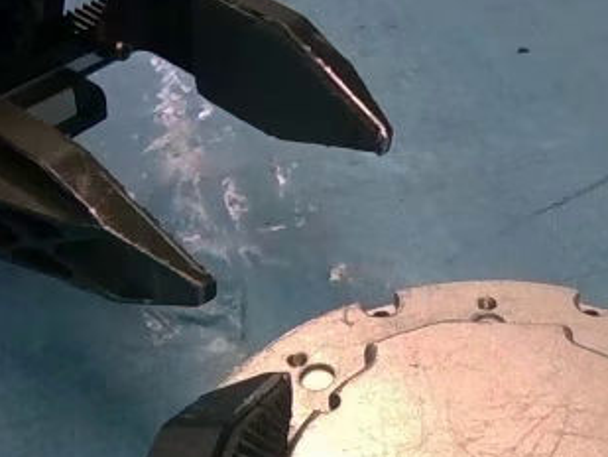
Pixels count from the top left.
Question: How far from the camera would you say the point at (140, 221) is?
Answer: About 11.0cm

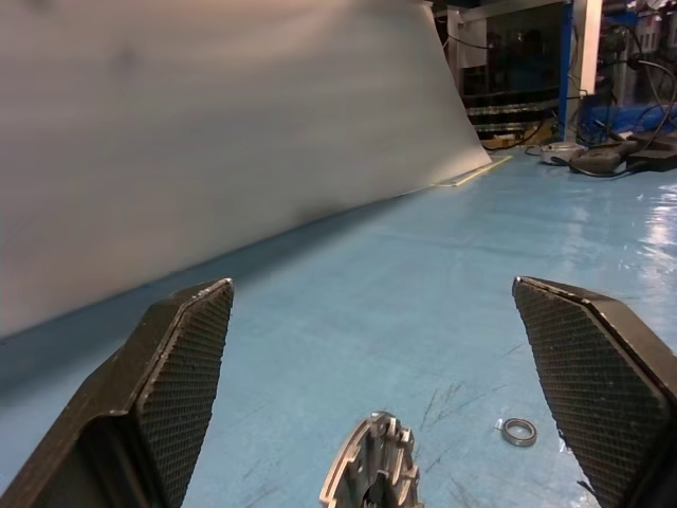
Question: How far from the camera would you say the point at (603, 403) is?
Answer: About 7.2cm

